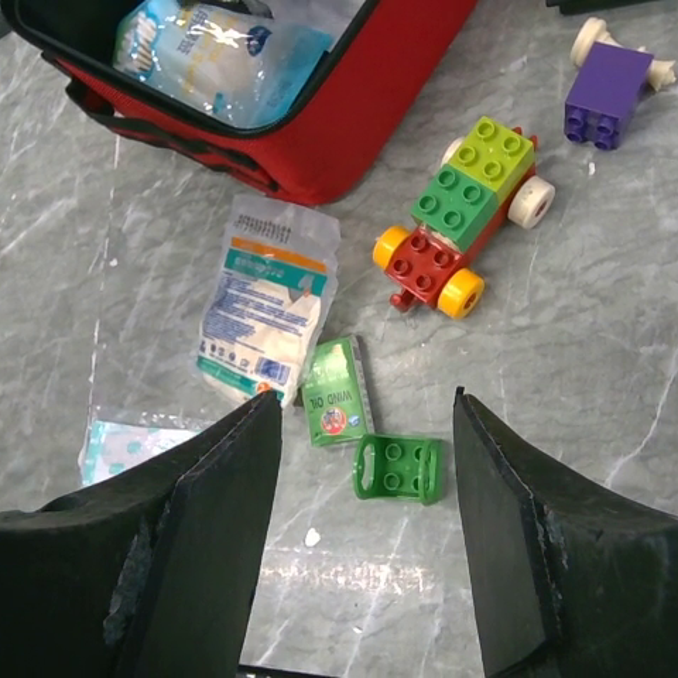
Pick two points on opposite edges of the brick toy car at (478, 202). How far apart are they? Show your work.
Real span: about 11.0 cm
Edge pixels: (398, 309), (528, 138)
Span in pixels = sqrt((528 - 398)^2 + (309 - 138)^2) = 215 px
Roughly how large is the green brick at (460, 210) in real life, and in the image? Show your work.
Real span: about 3.5 cm
Edge pixels: (427, 188), (483, 226)
Span in pixels = sqrt((483 - 427)^2 + (226 - 188)^2) = 68 px
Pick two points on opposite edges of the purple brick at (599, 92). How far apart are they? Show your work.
Real span: about 3.4 cm
Edge pixels: (574, 83), (636, 107)
Span in pixels = sqrt((636 - 574)^2 + (107 - 83)^2) = 66 px
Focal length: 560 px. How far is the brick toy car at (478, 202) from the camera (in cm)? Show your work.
Depth = focal length * real span / span in pixels = 560 * 11.0 / 215 = 28.7 cm
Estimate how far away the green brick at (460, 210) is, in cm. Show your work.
Depth = focal length * real span / span in pixels = 560 * 3.5 / 68 = 28.8 cm
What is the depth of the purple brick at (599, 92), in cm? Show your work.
Depth = focal length * real span / span in pixels = 560 * 3.4 / 66 = 28.8 cm
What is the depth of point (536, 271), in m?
0.310
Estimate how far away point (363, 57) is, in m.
0.283
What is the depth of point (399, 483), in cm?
30.5
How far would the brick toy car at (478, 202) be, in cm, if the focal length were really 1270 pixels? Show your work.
Depth = focal length * real span / span in pixels = 1270 * 11.0 / 215 = 65.0 cm
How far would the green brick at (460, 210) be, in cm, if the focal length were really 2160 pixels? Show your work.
Depth = focal length * real span / span in pixels = 2160 * 3.5 / 68 = 111.2 cm
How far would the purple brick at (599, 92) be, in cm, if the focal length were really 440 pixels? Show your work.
Depth = focal length * real span / span in pixels = 440 * 3.4 / 66 = 22.7 cm
